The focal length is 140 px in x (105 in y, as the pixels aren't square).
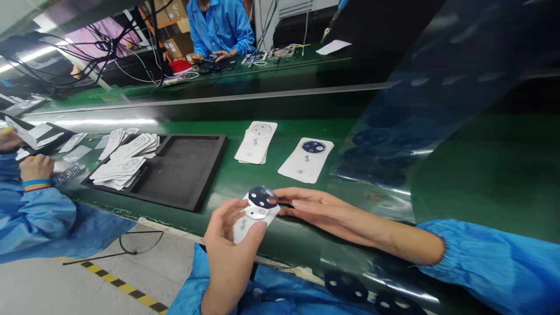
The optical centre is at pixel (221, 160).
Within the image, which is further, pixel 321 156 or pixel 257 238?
pixel 321 156

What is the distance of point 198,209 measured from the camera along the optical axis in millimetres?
328

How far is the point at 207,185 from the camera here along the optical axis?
0.350 meters

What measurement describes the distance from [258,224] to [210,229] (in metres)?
0.069

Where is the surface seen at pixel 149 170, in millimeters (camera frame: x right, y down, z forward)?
(-234, 45, 451)

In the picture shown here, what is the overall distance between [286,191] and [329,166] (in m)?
0.186

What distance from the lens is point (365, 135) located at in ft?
0.853

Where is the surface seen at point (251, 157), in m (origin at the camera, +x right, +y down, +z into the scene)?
(0.079, -0.009, 0.379)

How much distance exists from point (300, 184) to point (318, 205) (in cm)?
13.9

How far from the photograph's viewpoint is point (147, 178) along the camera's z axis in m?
0.427

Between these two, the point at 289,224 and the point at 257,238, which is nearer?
the point at 257,238

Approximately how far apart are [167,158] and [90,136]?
61.1cm

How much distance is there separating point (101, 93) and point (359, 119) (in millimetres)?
1887

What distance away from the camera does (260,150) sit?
0.377 metres

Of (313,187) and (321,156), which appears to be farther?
(321,156)

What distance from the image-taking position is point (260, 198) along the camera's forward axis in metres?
0.230

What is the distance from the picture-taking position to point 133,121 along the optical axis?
752 millimetres

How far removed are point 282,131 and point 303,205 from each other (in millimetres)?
340

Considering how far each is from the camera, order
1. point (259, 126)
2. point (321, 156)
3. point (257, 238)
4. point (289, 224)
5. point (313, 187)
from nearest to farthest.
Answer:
1. point (257, 238)
2. point (289, 224)
3. point (313, 187)
4. point (321, 156)
5. point (259, 126)

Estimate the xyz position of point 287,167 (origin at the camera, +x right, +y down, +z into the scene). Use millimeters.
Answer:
(165, 23, 349)

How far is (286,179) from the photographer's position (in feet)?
1.087

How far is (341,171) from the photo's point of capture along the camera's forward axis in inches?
12.07

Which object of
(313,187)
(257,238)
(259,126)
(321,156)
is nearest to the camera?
(257,238)
